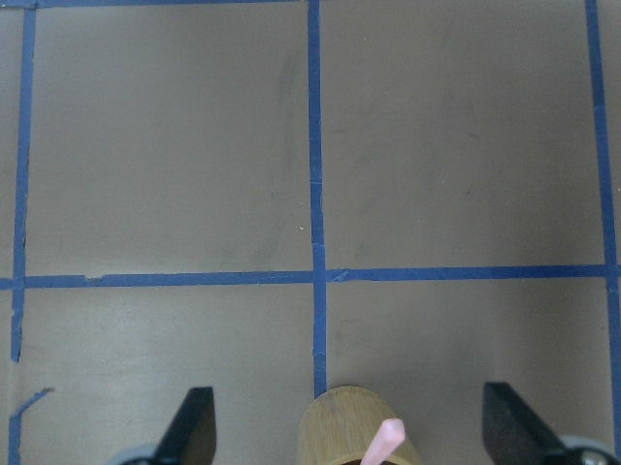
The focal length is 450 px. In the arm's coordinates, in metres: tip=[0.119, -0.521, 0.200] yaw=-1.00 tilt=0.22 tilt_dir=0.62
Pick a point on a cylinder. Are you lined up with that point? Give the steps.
Cylinder: at (340, 425)
Going straight down, the gripper lands at: (331, 337)
Offset right in the image ≈ 0.002 m
Offset up in the image ≈ -0.045 m
Image right, in the arm's axes = (cos(yaw), sin(yaw)) = (cos(-1.00), sin(-1.00)) = (0.540, -0.841)
Image up, in the arm's axes = (-sin(yaw), cos(yaw)) = (0.841, 0.540)
Move = offset right × image right + offset up × image up = 0.002 × (0.540, -0.841) + (-0.045) × (0.841, 0.540) = (-0.037, -0.026) m
New position = tip + move = (0.119, -0.521) + (-0.037, -0.026) = (0.082, -0.547) m
Distance to move = √((-0.037)² + (-0.026)²) = 0.045 m
Lined up (within 0.02 m)? 0.045 ≥ 0.02, so no
